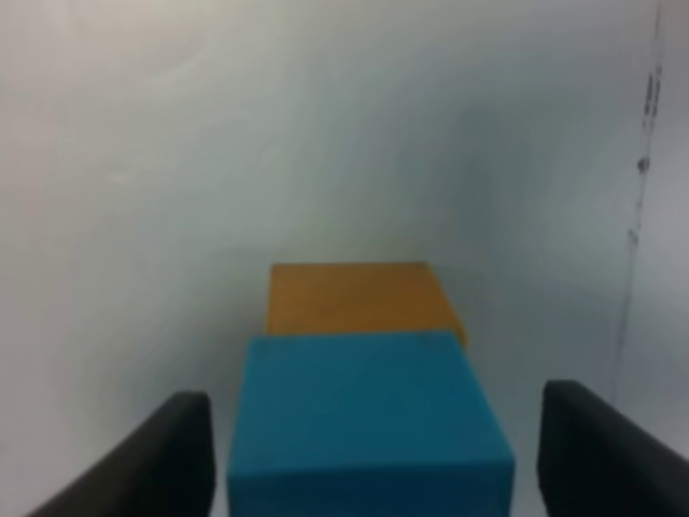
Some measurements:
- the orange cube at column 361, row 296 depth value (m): 0.156
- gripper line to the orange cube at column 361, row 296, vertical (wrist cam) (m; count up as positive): +0.007
